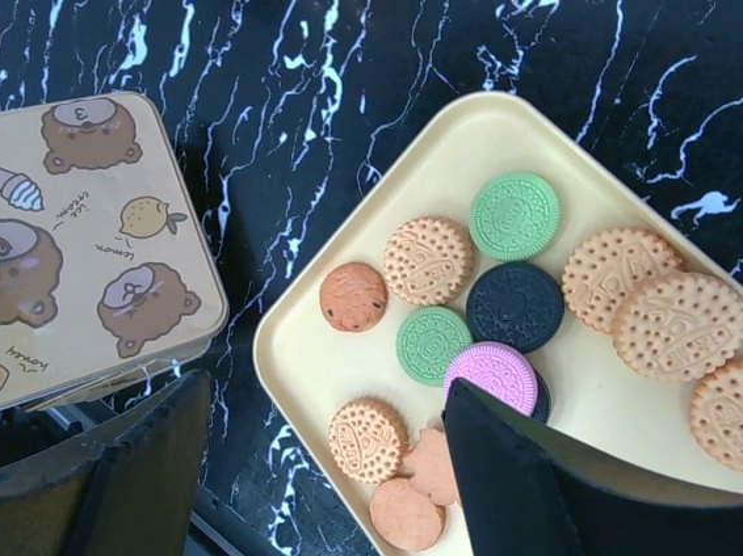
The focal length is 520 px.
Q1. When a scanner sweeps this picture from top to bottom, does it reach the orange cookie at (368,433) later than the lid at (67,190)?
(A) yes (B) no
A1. (A) yes

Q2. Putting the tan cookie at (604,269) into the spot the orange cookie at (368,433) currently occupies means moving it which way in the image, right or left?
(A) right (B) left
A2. (B) left

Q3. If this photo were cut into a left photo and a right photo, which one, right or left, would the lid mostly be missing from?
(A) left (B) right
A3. (B) right

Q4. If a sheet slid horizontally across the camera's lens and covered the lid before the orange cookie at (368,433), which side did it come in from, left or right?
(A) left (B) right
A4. (A) left

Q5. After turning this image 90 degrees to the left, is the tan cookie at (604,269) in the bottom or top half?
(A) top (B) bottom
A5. (A) top

